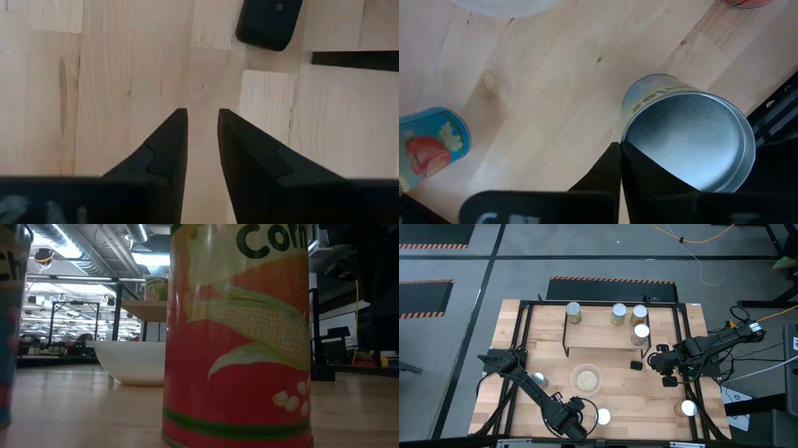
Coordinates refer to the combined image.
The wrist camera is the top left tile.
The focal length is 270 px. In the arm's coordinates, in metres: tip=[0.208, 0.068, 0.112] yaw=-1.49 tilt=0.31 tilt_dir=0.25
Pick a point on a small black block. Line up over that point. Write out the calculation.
Small black block: at (272, 6)
Where the gripper would land: (198, 90)
Offset right in the picture: about 0.056 m
Offset up in the picture: about 0.068 m
Picture right, in the arm's axes = (cos(yaw), sin(yaw)) = (cos(-1.49), sin(-1.49)) = (0.081, -0.997)
Picture up, in the arm's axes = (-sin(yaw), cos(yaw)) = (0.997, 0.081)
Move = offset right * picture right + offset up * picture up = 0.056 * (0.081, -0.997) + 0.068 * (0.997, 0.081) = (0.072, -0.050) m
New position = tip + move = (0.208, 0.068) + (0.072, -0.050) = (0.280, 0.018) m
Length of the move = sqrt(0.072^2 + (-0.050)^2) = 0.088 m
Lined up before the move (within 0.02 m)? 0.088 >= 0.02, so no
